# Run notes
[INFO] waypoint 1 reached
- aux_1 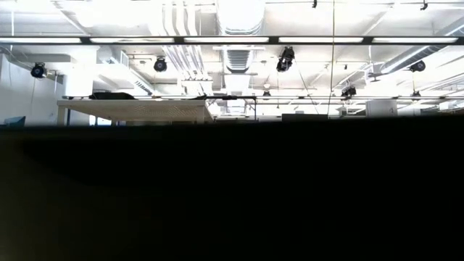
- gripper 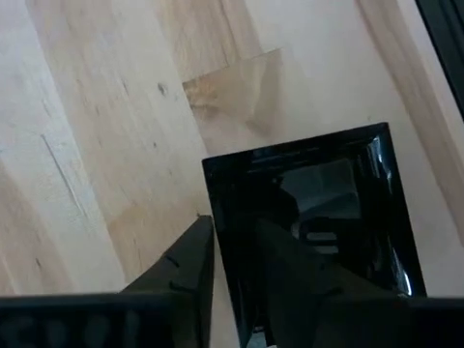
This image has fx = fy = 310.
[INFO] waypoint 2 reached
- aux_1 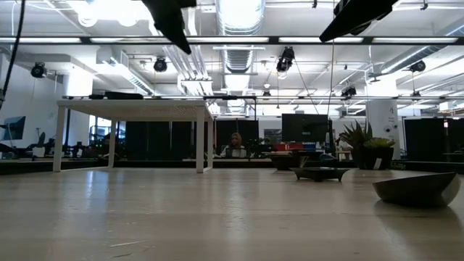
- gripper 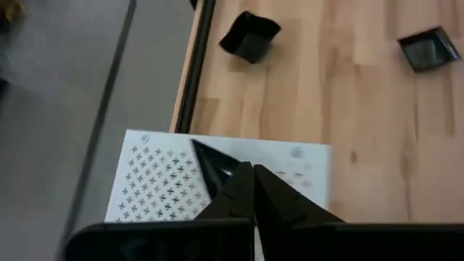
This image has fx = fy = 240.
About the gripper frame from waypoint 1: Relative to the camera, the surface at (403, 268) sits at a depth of 0.103 m.
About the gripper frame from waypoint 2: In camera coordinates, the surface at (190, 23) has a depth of 1.613 m.
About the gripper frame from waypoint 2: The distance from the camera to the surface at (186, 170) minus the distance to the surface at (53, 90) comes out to -1.572 m.
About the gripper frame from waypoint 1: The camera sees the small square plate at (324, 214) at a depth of 0.103 m.
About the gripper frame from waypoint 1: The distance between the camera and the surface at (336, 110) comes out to 0.121 m.
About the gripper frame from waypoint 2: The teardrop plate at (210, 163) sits 0.217 m from the camera.
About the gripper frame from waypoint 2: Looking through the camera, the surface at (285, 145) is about 0.228 m away.
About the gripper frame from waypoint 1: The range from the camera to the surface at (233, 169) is 0.099 m.
